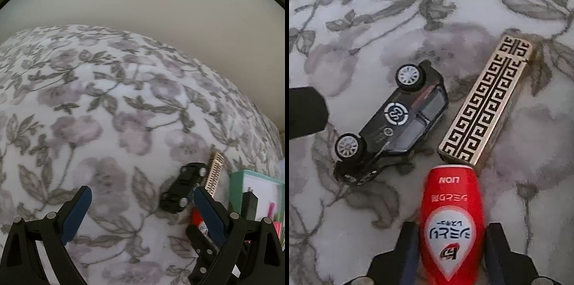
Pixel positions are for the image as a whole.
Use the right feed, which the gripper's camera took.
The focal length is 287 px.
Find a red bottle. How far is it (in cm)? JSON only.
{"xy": [450, 199], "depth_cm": 11.5}
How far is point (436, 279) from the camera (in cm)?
10.9
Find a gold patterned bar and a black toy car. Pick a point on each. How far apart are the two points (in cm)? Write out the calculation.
Gold patterned bar: at (485, 99), depth ≈ 13.8 cm
Black toy car: at (392, 124), depth ≈ 12.8 cm
Offset across the image ≈ 4.6 cm
Depth offset = 13.8 - 12.8 = 1.0 cm
Straight-line distance = √(offset across the image² + depth offset²) = √(4.6² + 1.0²) = 4.7 cm
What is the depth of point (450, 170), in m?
0.122
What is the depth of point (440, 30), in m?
0.181
